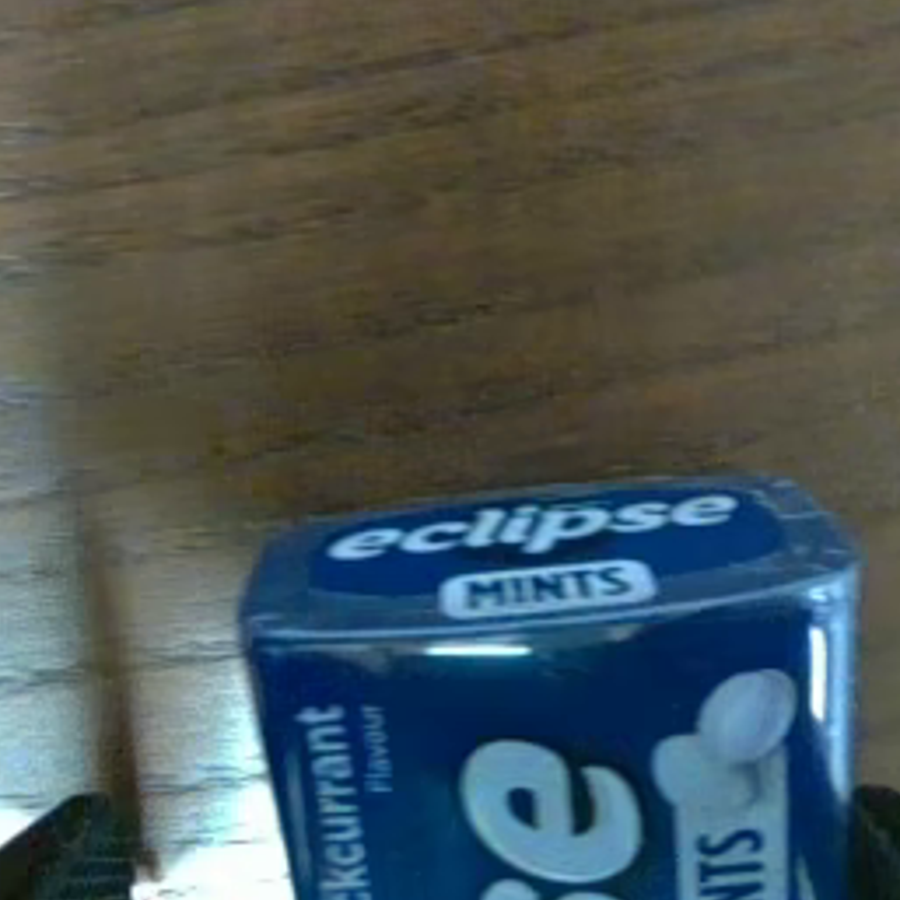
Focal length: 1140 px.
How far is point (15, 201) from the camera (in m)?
0.085
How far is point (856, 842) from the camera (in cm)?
8.8
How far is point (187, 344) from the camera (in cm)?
8.7
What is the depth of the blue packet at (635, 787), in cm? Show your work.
Physical span ≈ 3.7 cm
Edges: (274, 787), (849, 787)
Apparent span = 849 - 274 = 575 px
Distance from the camera = focal length × physical span / apparent span = 1140 × 3.7 / 575 = 7.3 cm
